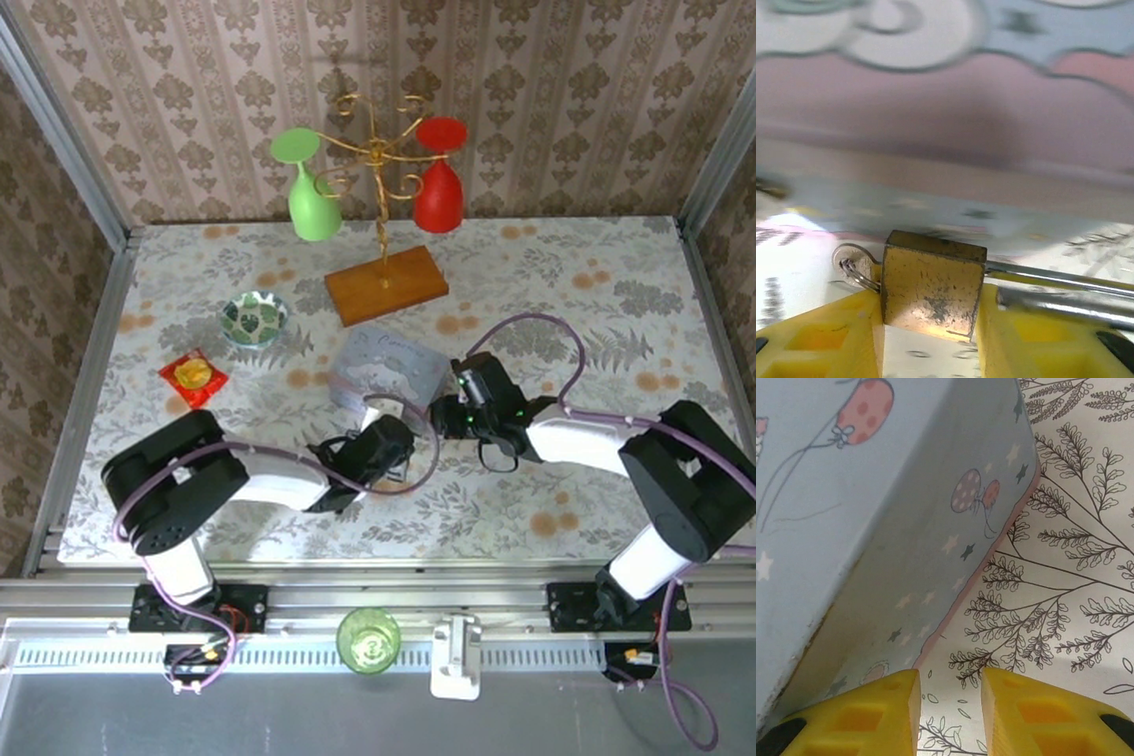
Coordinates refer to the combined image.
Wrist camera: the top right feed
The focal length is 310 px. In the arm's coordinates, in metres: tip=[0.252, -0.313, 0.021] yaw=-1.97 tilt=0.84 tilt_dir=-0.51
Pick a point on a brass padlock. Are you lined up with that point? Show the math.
Brass padlock: at (932, 282)
Where the gripper would land, going straight down: (931, 301)
Error right in the image ≈ -0.002 m
Error up in the image ≈ 0.005 m
Image right, in the arm's axes = (cos(yaw), sin(yaw)) = (cos(-1.97), sin(-1.97)) = (-0.389, -0.921)
Image up, in the arm's axes = (-sin(yaw), cos(yaw)) = (0.921, -0.389)
Move = error right × image right + error up × image up = -0.002 × (-0.389, -0.921) + 0.005 × (0.921, -0.389) = (0.005, 0.000) m
Goal = tip + move = (0.252, -0.313) + (0.005, 0.000) = (0.257, -0.313) m
Distance to move = √(0.005² + 0.000²) = 0.005 m
Lined up (within 0.02 m)? 0.005 < 0.02, so yes
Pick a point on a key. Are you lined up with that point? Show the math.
Key: at (848, 258)
Where the gripper would land, going straight down: (931, 301)
Error right in the image ≈ -0.026 m
Error up in the image ≈ 0.014 m
Image right, in the arm's axes = (cos(yaw), sin(yaw)) = (cos(-1.97), sin(-1.97)) = (-0.389, -0.921)
Image up, in the arm's axes = (-sin(yaw), cos(yaw)) = (0.921, -0.389)
Move = error right × image right + error up × image up = -0.026 × (-0.389, -0.921) + 0.014 × (0.921, -0.389) = (0.023, 0.018) m
Goal = tip + move = (0.252, -0.313) + (0.023, 0.018) = (0.275, -0.295) m
Distance to move = √(0.023² + 0.018²) = 0.029 m
Lined up (within 0.02 m)? 0.029 ≥ 0.02, so no
